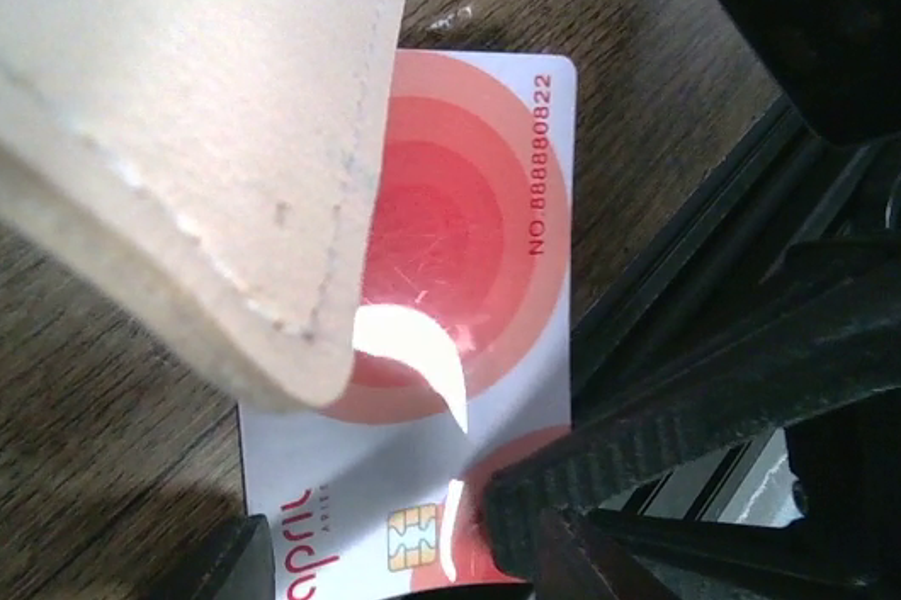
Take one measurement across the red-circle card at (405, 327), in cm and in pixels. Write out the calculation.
Physical size: about 8.7 cm
Endpoints: (400, 593), (412, 51)
Apparent size = sqrt((412 - 400)^2 + (593 - 51)^2) = 542 px
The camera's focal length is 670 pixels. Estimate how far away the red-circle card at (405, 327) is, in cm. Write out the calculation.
Distance from the camera = focal length * physical size / apparent size = 670 * 8.7 / 542 = 10.8 cm
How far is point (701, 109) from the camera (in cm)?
15.0
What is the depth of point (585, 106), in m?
0.12
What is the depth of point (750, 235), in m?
0.18
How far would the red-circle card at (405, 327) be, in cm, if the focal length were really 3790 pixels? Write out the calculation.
Distance from the camera = focal length * physical size / apparent size = 3790 * 8.7 / 542 = 60.8 cm
